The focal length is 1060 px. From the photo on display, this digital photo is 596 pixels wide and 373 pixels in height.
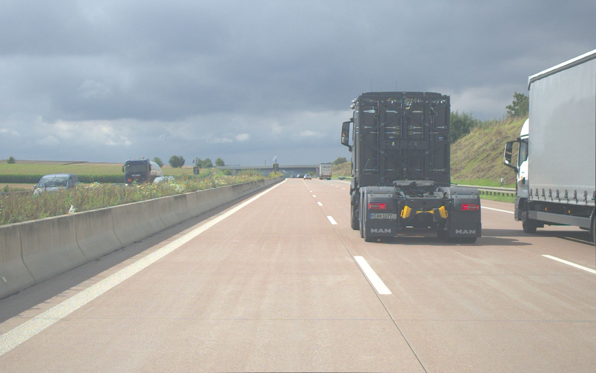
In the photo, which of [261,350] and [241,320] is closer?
[261,350]

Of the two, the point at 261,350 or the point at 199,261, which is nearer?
the point at 261,350

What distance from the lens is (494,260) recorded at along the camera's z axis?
1887cm

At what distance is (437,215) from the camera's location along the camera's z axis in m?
21.4

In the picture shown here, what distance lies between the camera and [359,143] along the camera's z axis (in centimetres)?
2818

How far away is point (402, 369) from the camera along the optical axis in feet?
27.3

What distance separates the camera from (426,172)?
84.4 feet

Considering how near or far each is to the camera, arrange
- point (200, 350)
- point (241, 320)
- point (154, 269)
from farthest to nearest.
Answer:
point (154, 269), point (241, 320), point (200, 350)

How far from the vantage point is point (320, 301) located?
1268cm

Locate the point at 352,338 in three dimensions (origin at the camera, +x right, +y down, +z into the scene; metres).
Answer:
(0.52, 1.43, 9.84)

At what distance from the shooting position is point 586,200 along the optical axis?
2161 centimetres

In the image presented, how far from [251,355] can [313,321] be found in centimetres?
234

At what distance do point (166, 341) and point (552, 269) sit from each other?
929 centimetres

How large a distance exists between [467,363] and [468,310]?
331cm

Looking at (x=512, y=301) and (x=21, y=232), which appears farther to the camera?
(x=21, y=232)

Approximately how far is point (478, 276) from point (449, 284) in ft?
4.22

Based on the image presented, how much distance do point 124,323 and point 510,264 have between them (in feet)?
29.4

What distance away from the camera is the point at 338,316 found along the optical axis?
11.4m

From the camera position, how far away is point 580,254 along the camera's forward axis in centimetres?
2036

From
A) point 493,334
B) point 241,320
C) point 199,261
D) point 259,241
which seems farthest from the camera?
point 259,241

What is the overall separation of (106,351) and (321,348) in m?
1.85

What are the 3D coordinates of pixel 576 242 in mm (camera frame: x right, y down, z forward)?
(6289, 1334, 23849)

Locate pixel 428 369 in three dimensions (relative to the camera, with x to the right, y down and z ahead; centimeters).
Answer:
(104, 145, 831)
